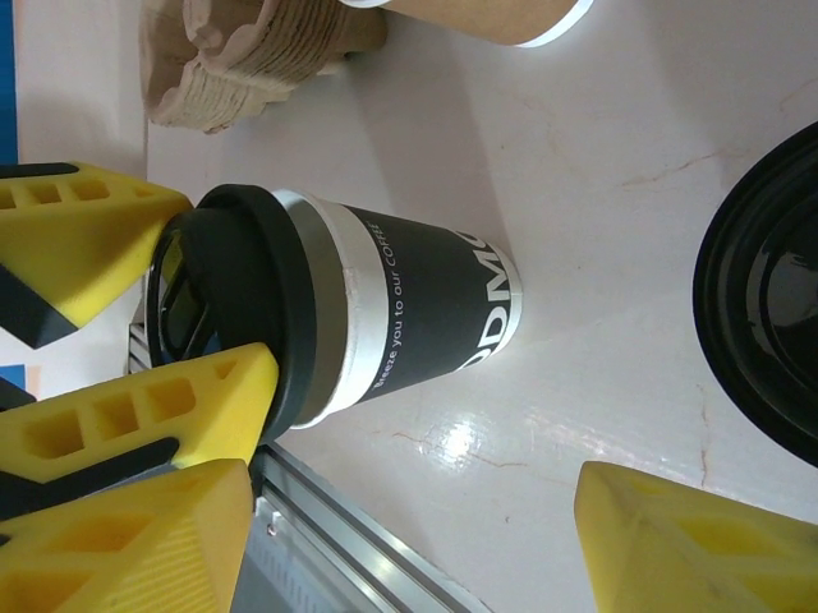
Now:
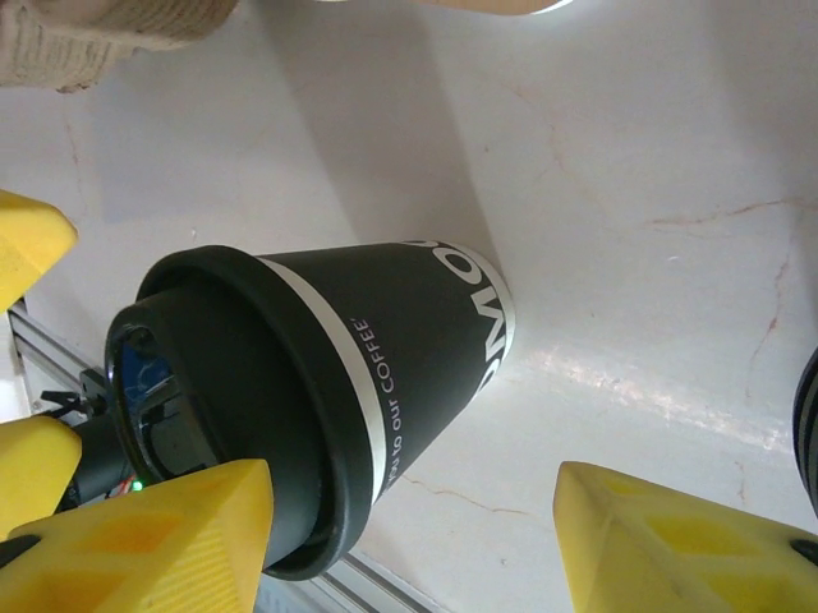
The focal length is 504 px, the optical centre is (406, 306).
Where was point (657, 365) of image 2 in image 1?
[630, 304]
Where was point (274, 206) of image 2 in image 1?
hidden
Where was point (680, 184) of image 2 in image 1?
[639, 153]
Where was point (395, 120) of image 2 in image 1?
[439, 135]
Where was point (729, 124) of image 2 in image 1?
[670, 104]
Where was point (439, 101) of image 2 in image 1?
[470, 117]
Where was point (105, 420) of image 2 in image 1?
hidden
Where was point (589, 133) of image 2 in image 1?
[574, 124]
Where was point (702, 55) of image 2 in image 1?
[649, 58]
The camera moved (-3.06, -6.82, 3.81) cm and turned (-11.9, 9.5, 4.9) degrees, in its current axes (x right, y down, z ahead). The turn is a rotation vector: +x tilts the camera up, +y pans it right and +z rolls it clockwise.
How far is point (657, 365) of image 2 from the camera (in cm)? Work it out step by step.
Same point in image 1: (630, 304)
Lens distortion: small
With the camera's turn undone = (630, 304) rotated by (11.9, -9.5, -4.9) degrees = (535, 185)
Disparity in y = 185 - 365 = -180 px
Pixels from centre = 185 - 306 = -121 px
Depth = (focal length * move down - pixels from centre * move ahead) / disparity = (504 * (-6.82) - (-121) * 3.81) / (-180) = (-3437.28 - (-461.01)) / (-180) = -2976.27 / (-180) = 16.5 cm
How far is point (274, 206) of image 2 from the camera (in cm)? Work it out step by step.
Same point in image 1: hidden, so can't triangulate
Estimated depth ~ 26.2 cm
